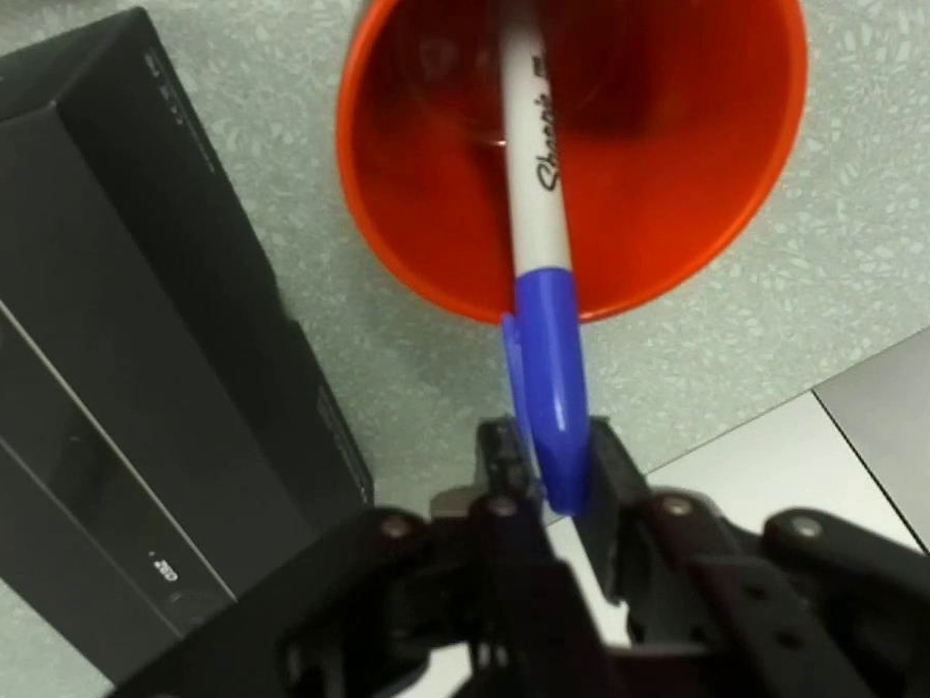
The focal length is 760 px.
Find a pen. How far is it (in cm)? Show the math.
Location: (544, 272)
Endpoints: (513, 259), (568, 255)
Size in the image = sqrt((568 - 513)^2 + (259 - 255)^2) = 55 px
Actual size: about 1.2 cm
Distance = focal length * actual size / size in the image = 760 * 1.2 / 55 = 16.6 cm
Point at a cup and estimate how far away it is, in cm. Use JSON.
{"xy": [677, 71], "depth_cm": 18.2}
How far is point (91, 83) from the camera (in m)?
0.165
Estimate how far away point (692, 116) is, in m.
0.177
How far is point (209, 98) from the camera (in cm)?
22.5
